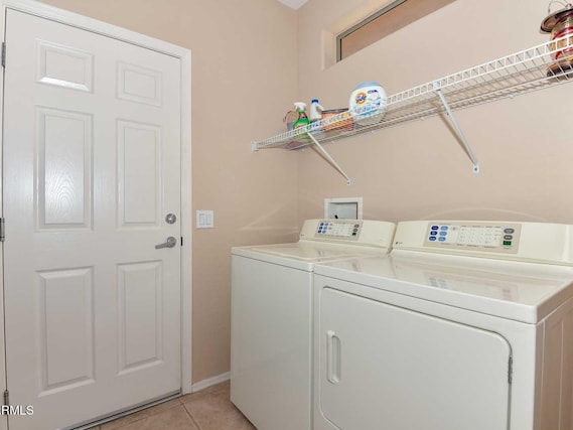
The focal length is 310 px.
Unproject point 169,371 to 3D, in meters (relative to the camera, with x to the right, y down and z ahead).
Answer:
(-0.73, 0.97, 1.90)

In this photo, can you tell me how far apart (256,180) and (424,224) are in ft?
4.14

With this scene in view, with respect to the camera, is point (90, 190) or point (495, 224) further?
point (90, 190)

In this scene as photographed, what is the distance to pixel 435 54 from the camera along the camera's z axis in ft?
5.19

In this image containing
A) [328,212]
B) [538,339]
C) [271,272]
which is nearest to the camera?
[538,339]

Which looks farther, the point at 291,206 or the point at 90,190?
the point at 291,206

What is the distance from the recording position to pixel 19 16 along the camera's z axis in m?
1.47

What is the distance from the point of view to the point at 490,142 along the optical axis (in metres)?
1.38

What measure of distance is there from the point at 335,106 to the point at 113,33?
1.41 metres

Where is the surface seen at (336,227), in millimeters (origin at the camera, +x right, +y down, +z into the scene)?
(299, 72, 1828)

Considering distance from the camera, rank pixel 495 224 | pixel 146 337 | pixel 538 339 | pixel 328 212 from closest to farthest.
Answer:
pixel 538 339 → pixel 495 224 → pixel 146 337 → pixel 328 212

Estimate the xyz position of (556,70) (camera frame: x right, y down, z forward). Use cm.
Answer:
(100, -53, 115)

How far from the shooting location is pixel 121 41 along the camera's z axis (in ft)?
5.74

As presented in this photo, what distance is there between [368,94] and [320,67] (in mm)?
911

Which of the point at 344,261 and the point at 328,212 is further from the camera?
the point at 328,212

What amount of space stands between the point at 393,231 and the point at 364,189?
1.56 feet

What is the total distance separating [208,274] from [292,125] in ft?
3.83

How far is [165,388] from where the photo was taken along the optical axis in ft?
6.16

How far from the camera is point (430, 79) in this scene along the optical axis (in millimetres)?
1595

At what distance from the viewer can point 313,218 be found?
232 centimetres

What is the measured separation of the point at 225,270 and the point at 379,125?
4.49 ft

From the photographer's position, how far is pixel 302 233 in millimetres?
2029

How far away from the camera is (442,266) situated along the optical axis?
46.6 inches
